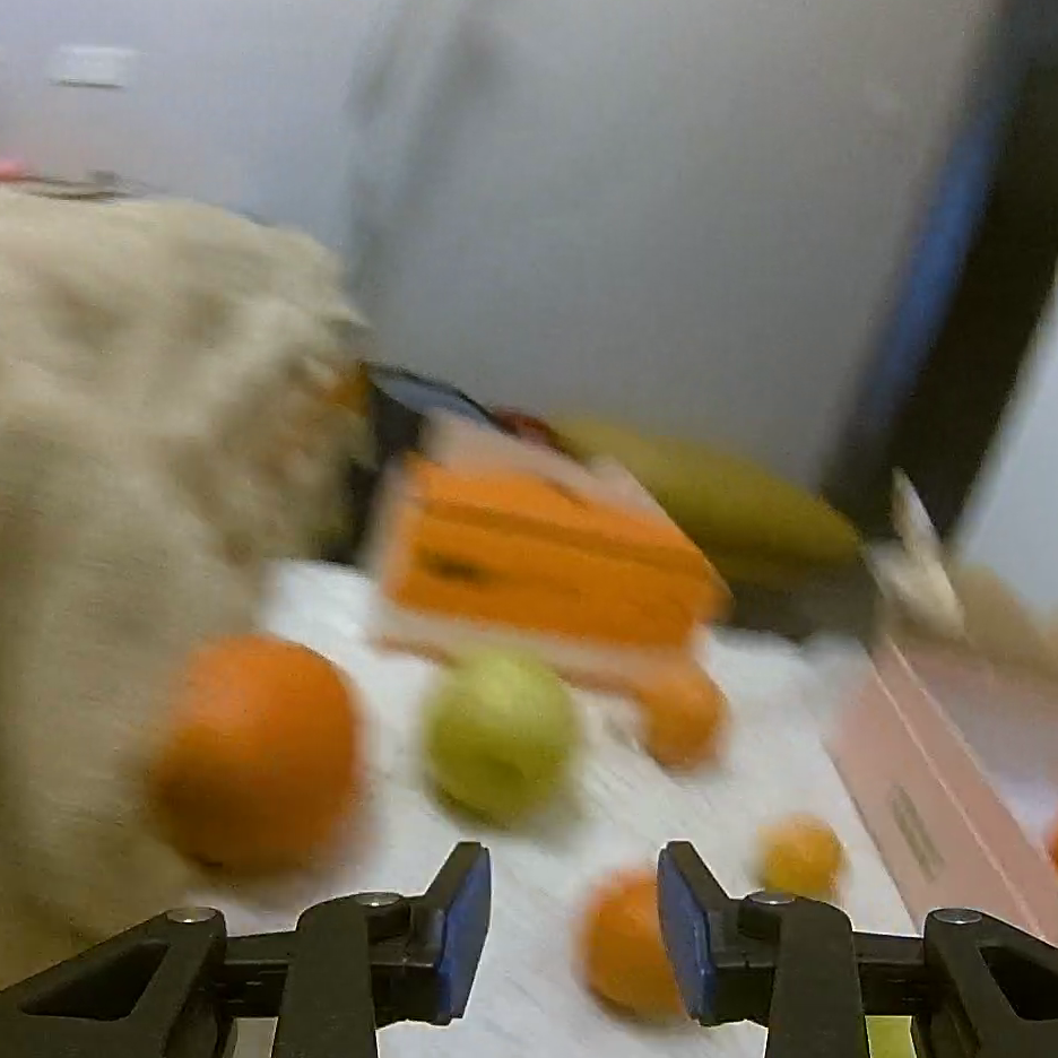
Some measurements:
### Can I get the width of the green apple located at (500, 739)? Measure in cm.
5.4

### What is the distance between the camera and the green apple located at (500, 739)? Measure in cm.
27.9

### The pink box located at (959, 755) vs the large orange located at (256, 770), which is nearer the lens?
large orange

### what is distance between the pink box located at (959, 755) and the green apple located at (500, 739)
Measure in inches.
7.4

